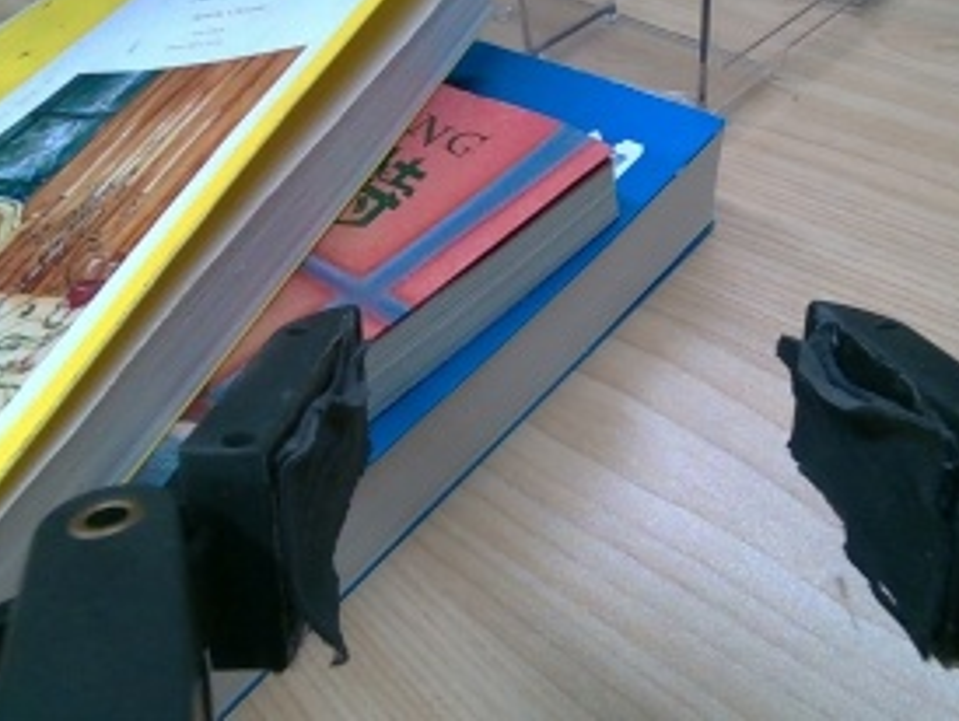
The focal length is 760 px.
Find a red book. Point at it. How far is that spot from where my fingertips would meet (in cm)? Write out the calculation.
Where the fingertips would meet: pixel (576, 345), depth ≈ 11.2 cm
Red book: pixel (484, 201), depth ≈ 15.6 cm
Ahead = object depth - fingertip depth = 15.6 - 11.2 = 4.4 cm
Right of the fingertips ≈ -1.5 cm
Down from the fingertips ≈ -2.7 cm
Total distance = sqrt(ahead^2 + right^2 + down^2) = sqrt(4.4^2 + (-1.5)^2 + (-2.7)^2) = 5.4 cm
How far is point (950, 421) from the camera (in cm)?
7.1
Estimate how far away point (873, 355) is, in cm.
8.3
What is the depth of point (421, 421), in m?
0.147
